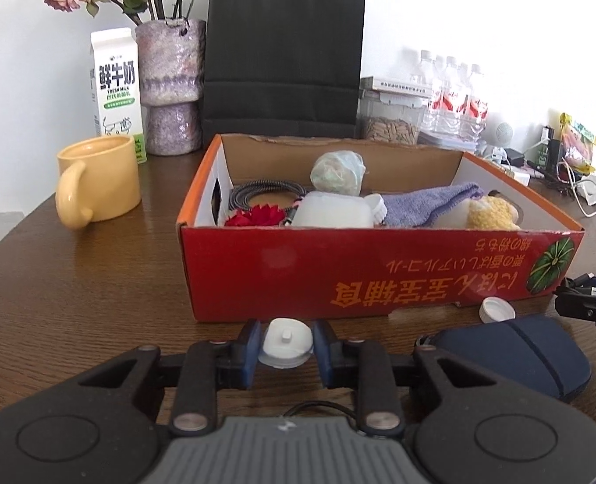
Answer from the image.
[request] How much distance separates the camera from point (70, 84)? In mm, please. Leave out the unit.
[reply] 509
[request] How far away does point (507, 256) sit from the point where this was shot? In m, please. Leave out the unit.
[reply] 0.200
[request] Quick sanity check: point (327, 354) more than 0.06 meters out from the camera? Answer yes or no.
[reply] Yes.
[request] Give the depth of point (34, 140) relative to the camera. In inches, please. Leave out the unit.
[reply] 21.8
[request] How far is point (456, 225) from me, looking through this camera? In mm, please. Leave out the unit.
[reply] 271
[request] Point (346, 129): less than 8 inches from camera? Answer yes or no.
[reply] No.
